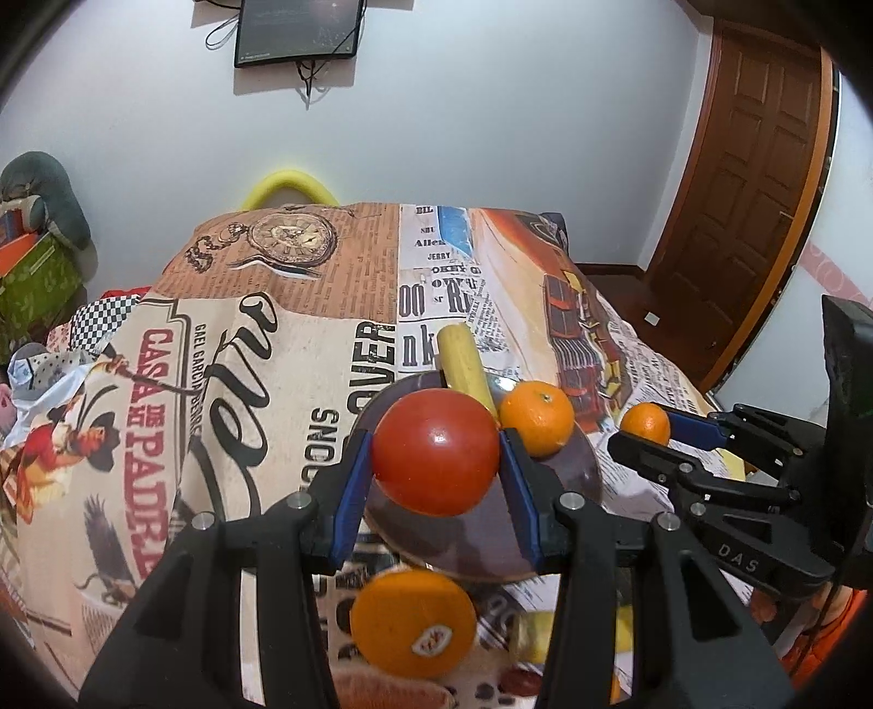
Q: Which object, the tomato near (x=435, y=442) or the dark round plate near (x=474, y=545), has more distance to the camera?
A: The dark round plate is more distant.
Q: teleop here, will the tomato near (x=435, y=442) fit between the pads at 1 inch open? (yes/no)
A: No.
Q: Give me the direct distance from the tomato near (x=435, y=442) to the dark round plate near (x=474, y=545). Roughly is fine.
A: It's about 5 inches.
